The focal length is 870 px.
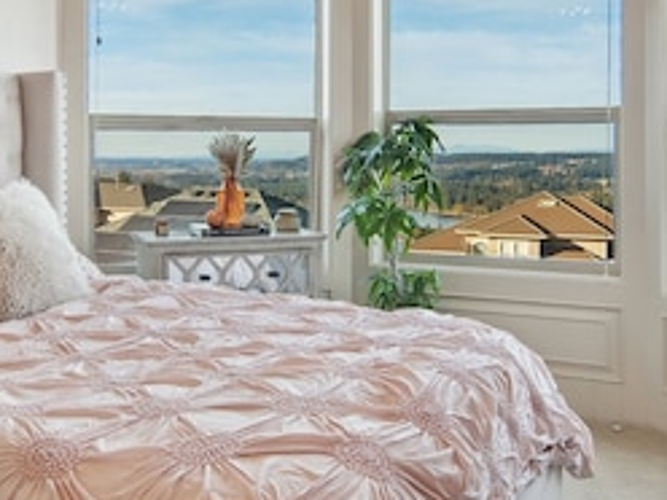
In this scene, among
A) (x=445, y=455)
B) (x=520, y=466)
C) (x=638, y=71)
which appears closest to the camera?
(x=445, y=455)

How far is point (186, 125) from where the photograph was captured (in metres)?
4.55

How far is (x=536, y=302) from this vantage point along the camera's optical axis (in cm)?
447

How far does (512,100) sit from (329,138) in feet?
3.20

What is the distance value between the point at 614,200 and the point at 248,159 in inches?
72.3

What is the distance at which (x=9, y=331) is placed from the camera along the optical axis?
8.30 feet

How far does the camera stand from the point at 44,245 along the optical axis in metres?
2.96

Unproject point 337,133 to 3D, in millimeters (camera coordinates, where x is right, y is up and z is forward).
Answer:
(21, 615, 4688)

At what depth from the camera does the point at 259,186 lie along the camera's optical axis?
4722 millimetres

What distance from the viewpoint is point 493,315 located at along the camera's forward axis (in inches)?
180

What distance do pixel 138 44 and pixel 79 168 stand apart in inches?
28.1

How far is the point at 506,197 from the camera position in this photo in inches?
185

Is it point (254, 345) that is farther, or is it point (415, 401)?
point (254, 345)

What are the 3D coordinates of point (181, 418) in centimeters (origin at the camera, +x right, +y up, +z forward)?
(-29, -32, 163)

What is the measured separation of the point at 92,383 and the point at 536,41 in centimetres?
335

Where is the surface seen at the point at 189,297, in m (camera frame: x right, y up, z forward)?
(-0.52, -0.17, 3.14)

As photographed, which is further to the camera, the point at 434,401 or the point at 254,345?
the point at 254,345

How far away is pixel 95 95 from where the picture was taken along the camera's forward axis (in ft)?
14.4

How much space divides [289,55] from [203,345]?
2680mm

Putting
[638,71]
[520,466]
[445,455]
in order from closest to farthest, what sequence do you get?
1. [445,455]
2. [520,466]
3. [638,71]

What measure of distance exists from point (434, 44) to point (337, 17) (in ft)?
1.76

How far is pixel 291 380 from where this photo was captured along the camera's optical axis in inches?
77.0
